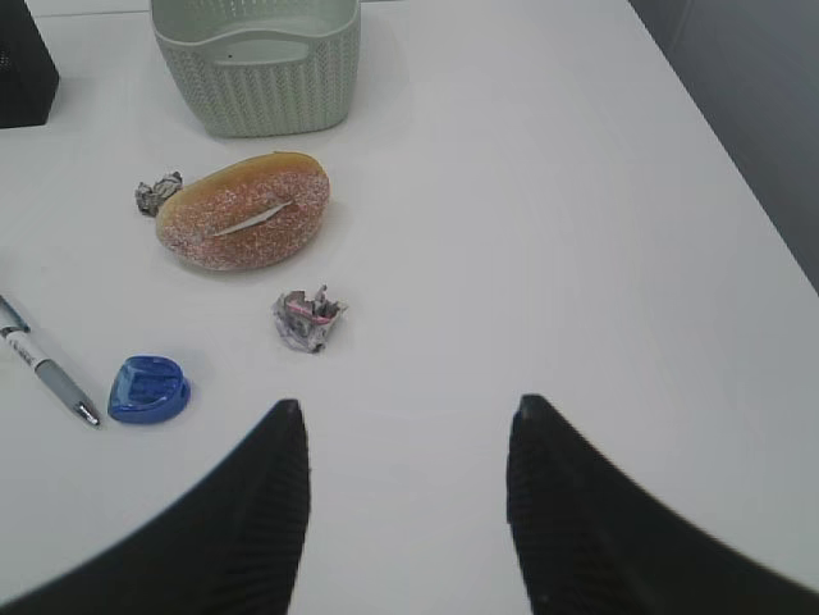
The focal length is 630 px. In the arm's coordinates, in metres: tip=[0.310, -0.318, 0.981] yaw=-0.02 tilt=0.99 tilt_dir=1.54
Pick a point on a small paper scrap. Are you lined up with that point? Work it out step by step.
Small paper scrap: pixel (305, 320)
Where the gripper would land, going straight down: (394, 580)
Error right in the image ≈ -0.052 m
Error up in the image ≈ 0.138 m
Image right, in the arm's axes = (cos(yaw), sin(yaw)) = (cos(-0.02), sin(-0.02)) = (1.000, -0.020)
Image up, in the arm's axes = (-sin(yaw), cos(yaw)) = (0.020, 1.000)
Move = error right * image right + error up * image up = -0.052 * (1.000, -0.020) + 0.138 * (0.020, 1.000) = (-0.049, 0.139) m
New position = tip + move = (0.310, -0.318) + (-0.049, 0.139) = (0.261, -0.179) m
Length of the move = sqrt((-0.049)^2 + 0.139^2) = 0.147 m
Lined up (within 0.02 m)? 0.147 >= 0.02, so no
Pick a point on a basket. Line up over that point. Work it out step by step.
Basket: pixel (260, 67)
Where the gripper would land, going straight down: (394, 580)
Error right in the image ≈ -0.093 m
Error up in the image ≈ 0.328 m
Image right, in the arm's axes = (cos(yaw), sin(yaw)) = (cos(-0.02), sin(-0.02)) = (1.000, -0.020)
Image up, in the arm's axes = (-sin(yaw), cos(yaw)) = (0.020, 1.000)
Move = error right * image right + error up * image up = -0.093 * (1.000, -0.020) + 0.328 * (0.020, 1.000) = (-0.086, 0.330) m
New position = tip + move = (0.310, -0.318) + (-0.086, 0.330) = (0.224, 0.012) m
Length of the move = sqrt((-0.086)^2 + 0.330^2) = 0.341 m
Already lined up (within 0.02 m)? 0.341 >= 0.02, so no
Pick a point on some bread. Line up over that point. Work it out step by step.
Bread: pixel (200, 223)
Where the gripper would land, going straight down: (394, 580)
Error right in the image ≈ -0.118 m
Error up in the image ≈ 0.199 m
Image right, in the arm's axes = (cos(yaw), sin(yaw)) = (cos(-0.02), sin(-0.02)) = (1.000, -0.020)
Image up, in the arm's axes = (-sin(yaw), cos(yaw)) = (0.020, 1.000)
Move = error right * image right + error up * image up = -0.118 * (1.000, -0.020) + 0.199 * (0.020, 1.000) = (-0.114, 0.201) m
New position = tip + move = (0.310, -0.318) + (-0.114, 0.201) = (0.196, -0.117) m
Length of the move = sqrt((-0.114)^2 + 0.201^2) = 0.231 m
Already lined up (within 0.02 m)? 0.231 >= 0.02, so no
